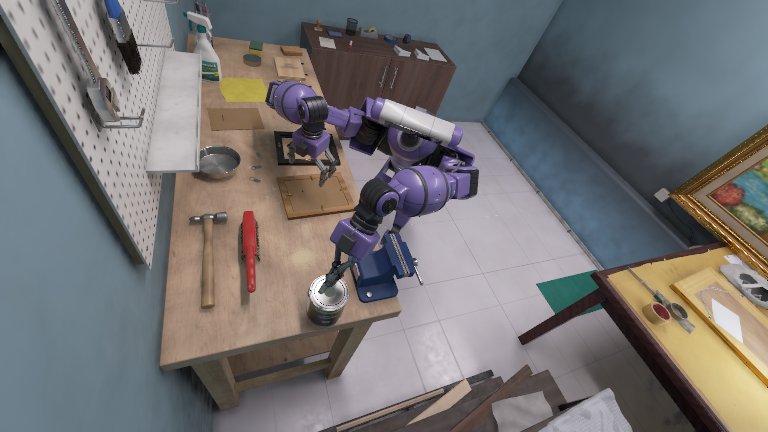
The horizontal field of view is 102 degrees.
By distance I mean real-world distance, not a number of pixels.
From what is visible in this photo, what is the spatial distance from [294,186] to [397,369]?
1164 mm

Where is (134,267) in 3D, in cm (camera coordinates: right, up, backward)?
(-49.6, -10.2, -61.8)

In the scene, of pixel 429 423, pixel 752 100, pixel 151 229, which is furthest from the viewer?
pixel 752 100

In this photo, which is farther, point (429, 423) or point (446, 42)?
point (446, 42)

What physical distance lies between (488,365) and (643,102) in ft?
7.476

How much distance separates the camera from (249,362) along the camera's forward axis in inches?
51.57

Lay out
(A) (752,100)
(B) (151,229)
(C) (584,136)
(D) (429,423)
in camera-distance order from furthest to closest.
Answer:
(C) (584,136) → (A) (752,100) → (D) (429,423) → (B) (151,229)

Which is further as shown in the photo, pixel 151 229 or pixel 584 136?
pixel 584 136

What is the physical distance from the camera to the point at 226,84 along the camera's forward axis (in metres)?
1.445

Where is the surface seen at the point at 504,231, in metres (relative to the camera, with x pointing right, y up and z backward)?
(1.023, -0.132, -2.638)

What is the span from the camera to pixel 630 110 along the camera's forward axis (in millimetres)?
2453

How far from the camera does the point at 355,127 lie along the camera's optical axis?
1264 millimetres

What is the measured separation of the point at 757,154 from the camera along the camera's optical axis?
180.8 cm

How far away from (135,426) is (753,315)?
8.151 ft

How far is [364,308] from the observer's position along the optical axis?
3.020ft

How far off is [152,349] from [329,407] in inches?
41.63

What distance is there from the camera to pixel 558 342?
2.071 metres

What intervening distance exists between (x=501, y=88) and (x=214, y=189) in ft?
10.979

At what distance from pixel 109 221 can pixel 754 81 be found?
121.79 inches

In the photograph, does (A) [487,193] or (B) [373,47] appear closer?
(B) [373,47]

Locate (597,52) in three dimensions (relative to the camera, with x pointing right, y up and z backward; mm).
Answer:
(1813, 1389, -2640)

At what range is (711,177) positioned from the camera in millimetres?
1977

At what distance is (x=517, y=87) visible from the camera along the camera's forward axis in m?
3.292
